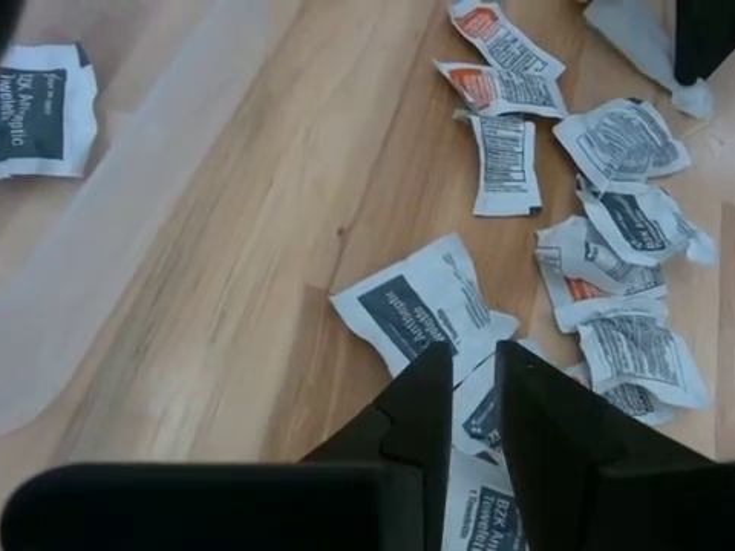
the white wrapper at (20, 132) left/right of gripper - left
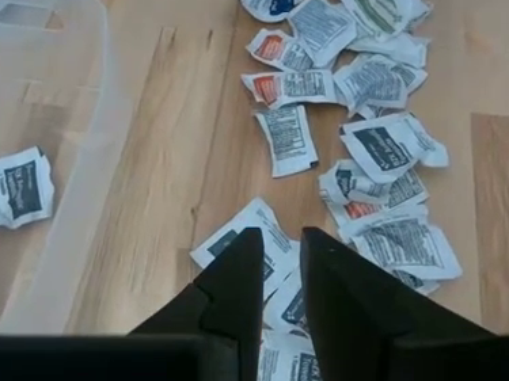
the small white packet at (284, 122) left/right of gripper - right
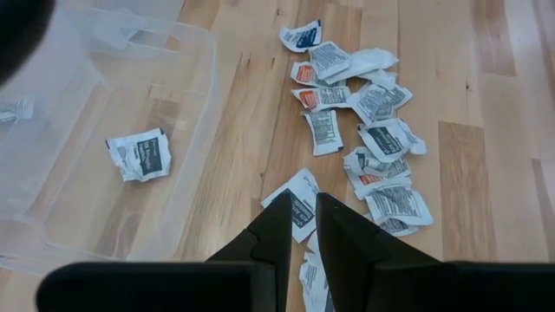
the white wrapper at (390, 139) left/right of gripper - right
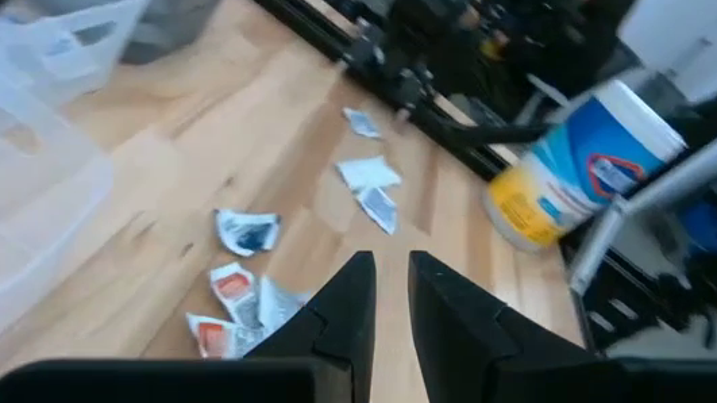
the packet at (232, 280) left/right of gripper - left
